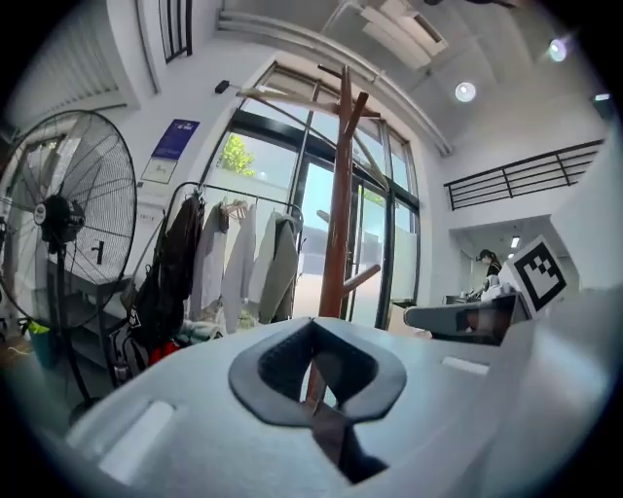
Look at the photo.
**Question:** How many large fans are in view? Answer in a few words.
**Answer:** One fan

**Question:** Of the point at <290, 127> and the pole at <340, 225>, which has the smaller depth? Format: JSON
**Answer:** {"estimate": "pole at <340, 225>"}

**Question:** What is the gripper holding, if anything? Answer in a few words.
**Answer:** Nothing that can be seen

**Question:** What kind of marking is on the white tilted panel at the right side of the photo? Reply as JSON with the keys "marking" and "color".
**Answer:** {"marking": "square blocky code marker", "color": "black"}

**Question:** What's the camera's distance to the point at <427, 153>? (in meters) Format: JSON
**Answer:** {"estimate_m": 2.73}

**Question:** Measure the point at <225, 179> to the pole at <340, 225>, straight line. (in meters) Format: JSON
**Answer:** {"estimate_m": 1.55}

